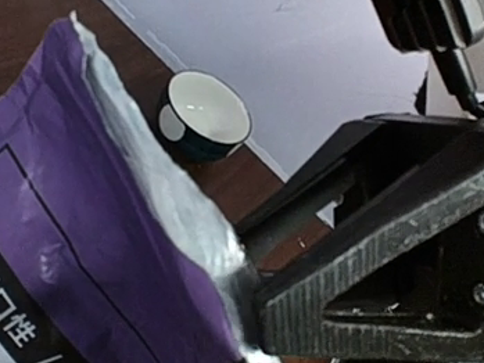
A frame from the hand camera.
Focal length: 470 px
In this image, is the small dark cup narrower than 2.4 in? (yes/no) -> No.
Guess how far the small dark cup is from the lens. (Unit: inches) -> About 20.6 in.
depth of the bag
(Unit: inches) -> About 4.5 in.
